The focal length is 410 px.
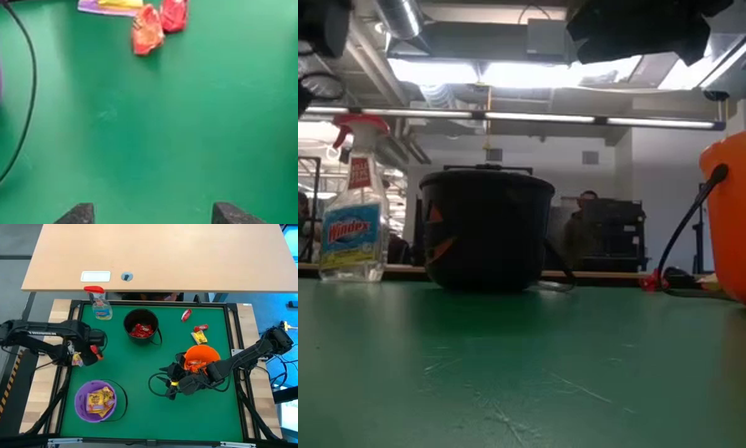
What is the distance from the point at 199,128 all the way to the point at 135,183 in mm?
87

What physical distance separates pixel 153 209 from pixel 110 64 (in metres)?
0.183

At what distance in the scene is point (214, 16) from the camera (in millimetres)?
522

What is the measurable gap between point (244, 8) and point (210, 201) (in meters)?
0.300

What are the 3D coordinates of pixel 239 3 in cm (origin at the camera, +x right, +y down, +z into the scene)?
(11.4, -13.7, 54.9)

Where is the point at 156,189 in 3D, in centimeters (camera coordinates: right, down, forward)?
(0.6, 6.4, 33.6)

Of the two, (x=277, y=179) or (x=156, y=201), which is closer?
(x=156, y=201)

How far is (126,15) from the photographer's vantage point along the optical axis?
1.681 ft

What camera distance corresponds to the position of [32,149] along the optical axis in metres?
0.355

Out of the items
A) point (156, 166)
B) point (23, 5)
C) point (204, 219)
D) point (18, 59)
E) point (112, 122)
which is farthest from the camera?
point (23, 5)

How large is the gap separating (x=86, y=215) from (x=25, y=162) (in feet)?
0.878

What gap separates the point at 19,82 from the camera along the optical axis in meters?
0.415

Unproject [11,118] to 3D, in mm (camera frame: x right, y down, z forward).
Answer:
(-130, 6, 379)

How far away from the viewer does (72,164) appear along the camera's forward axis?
0.347 meters

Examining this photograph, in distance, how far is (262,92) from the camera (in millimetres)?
430

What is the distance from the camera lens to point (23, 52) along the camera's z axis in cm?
45.1

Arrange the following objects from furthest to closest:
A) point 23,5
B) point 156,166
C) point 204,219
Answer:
point 23,5 → point 156,166 → point 204,219

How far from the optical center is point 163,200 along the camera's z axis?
328 millimetres

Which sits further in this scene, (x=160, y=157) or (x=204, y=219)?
(x=160, y=157)

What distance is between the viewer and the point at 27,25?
1.592ft

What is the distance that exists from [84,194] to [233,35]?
10.79 inches

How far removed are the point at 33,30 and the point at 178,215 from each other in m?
0.286

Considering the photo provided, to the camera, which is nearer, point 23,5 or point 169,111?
point 169,111
